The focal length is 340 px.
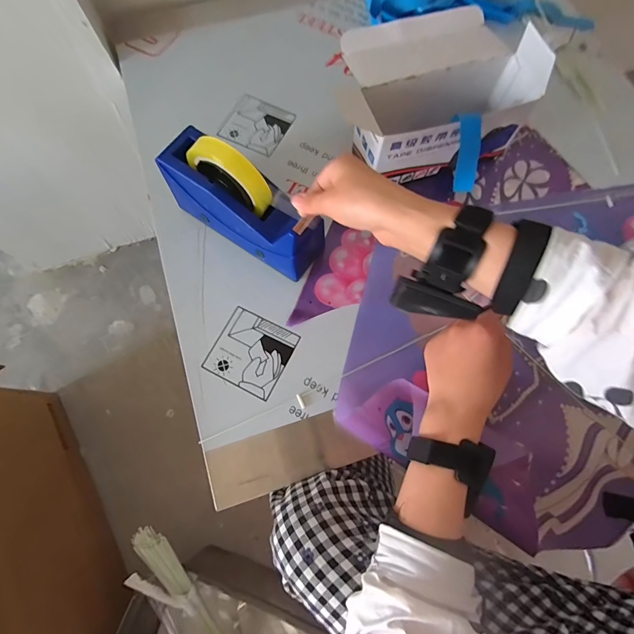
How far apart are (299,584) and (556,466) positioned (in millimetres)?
318

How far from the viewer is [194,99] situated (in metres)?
0.530

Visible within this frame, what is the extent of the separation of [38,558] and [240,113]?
0.791 meters

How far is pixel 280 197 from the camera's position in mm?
365

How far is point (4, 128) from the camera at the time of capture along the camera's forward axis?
0.624 meters

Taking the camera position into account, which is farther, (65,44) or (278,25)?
(278,25)

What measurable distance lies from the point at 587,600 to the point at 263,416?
1.186 ft

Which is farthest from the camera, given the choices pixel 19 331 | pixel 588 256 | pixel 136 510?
pixel 19 331

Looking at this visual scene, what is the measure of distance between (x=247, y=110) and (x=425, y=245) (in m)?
0.428

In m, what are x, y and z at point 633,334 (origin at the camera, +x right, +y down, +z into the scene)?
(0.196, 0.011, 0.212)

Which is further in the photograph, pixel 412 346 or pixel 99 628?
pixel 99 628

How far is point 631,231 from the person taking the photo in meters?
0.492

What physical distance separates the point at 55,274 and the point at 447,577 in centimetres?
109.7

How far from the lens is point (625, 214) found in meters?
0.495

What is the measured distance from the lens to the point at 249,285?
17.80 inches

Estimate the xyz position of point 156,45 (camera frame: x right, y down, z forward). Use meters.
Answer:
(-0.270, -0.456, 0.575)

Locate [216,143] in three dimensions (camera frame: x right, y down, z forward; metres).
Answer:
(-0.104, -0.180, 0.356)

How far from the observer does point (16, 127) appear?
631 mm

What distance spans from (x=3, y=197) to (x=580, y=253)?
996 millimetres

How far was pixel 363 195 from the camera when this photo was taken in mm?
270

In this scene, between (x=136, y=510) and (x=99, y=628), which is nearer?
(x=99, y=628)

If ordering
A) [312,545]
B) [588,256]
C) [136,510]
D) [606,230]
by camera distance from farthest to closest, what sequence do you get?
1. [136,510]
2. [606,230]
3. [312,545]
4. [588,256]

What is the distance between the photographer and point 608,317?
219 mm
